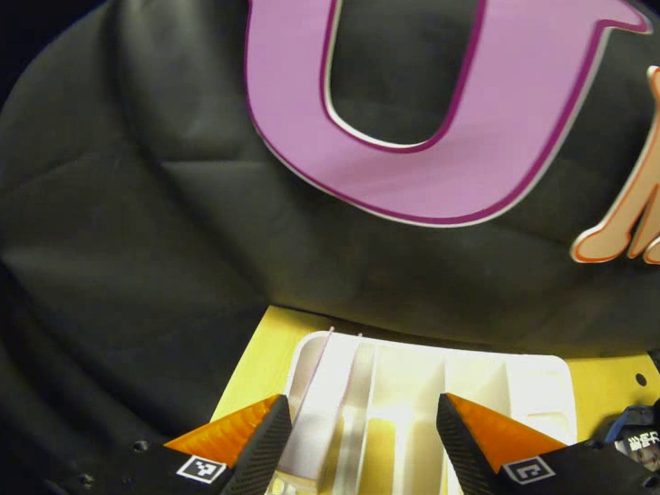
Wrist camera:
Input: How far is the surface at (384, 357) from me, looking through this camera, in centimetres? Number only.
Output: 31.4
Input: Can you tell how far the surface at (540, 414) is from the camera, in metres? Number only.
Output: 0.221
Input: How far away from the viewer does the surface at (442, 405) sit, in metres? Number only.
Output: 0.118
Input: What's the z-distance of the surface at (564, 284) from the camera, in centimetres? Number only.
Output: 31.1
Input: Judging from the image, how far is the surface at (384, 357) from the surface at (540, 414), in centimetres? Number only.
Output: 22.0
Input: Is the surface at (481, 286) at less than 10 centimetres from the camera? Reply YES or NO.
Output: NO.
